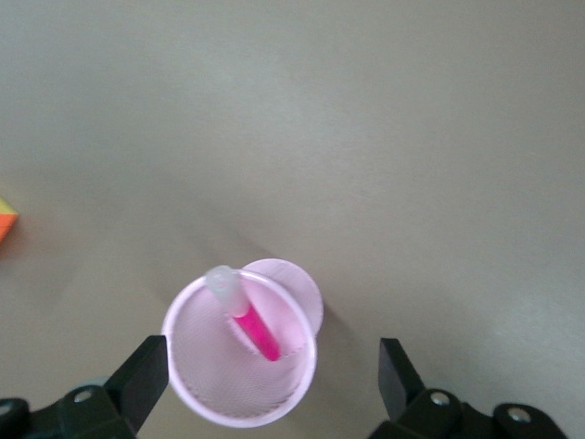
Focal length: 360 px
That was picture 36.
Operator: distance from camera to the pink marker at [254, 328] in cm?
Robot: The camera is 23.1cm from the pink marker at [254, 328].
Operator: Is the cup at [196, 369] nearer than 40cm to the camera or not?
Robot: yes
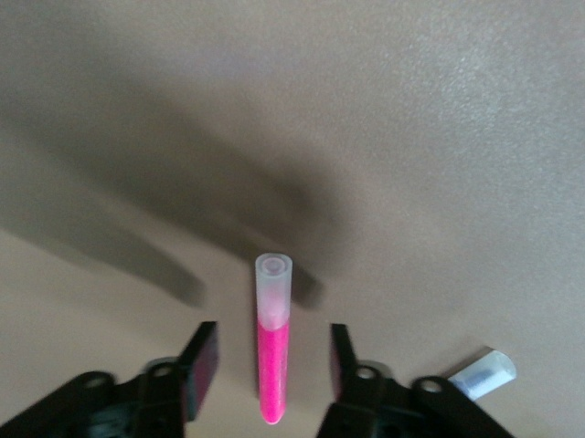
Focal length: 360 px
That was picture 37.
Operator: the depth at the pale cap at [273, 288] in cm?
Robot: About 15.1cm.
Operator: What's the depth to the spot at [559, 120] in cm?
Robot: I'd estimate 11.2cm.
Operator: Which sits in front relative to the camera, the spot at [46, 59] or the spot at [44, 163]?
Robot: the spot at [46, 59]
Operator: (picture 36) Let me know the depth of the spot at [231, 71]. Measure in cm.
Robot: It's 30.2cm away.
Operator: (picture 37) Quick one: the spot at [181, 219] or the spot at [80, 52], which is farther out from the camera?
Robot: The spot at [181, 219] is further away.
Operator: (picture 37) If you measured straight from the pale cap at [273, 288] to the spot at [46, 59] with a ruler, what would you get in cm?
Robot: approx 11.1cm
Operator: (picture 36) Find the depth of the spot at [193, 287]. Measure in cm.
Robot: The depth is 20.6cm.
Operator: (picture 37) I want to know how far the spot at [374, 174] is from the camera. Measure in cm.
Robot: Roughly 12.6cm from the viewpoint.
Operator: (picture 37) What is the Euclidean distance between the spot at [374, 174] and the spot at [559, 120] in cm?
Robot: Around 6.0cm, point to point.
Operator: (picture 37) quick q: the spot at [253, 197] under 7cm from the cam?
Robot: no
